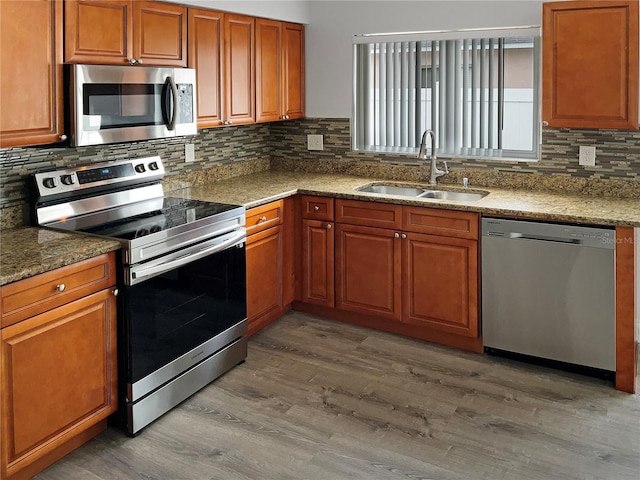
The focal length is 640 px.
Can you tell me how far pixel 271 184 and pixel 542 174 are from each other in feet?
5.47

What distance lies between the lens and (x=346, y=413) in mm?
2957

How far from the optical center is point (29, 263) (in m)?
2.32

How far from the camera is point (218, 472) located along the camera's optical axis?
2.49 meters

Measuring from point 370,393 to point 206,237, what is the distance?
3.63 ft

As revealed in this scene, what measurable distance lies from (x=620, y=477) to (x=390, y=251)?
172 cm

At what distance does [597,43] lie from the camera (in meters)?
3.23

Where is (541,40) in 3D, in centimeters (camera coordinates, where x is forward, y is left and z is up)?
(362, -125, 113)

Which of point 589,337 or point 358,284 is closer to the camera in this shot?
point 589,337

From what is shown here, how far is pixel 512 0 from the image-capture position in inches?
148

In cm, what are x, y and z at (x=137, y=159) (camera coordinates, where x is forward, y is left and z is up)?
(349, 100, 44)

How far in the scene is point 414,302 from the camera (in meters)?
3.73

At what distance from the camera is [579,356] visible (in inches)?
129

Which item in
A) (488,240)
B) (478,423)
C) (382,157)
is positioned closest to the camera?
(478,423)

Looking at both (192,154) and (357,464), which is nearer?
(357,464)

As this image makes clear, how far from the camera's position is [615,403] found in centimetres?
304

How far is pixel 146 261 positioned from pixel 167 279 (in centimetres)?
16

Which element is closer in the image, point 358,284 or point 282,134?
point 358,284

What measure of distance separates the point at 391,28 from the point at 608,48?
4.77 ft

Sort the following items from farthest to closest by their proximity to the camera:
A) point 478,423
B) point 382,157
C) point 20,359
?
point 382,157, point 478,423, point 20,359

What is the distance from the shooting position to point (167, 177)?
381cm

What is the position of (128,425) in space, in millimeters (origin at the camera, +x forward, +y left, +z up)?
(2734, 818, -793)

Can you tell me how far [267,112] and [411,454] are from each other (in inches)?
95.5
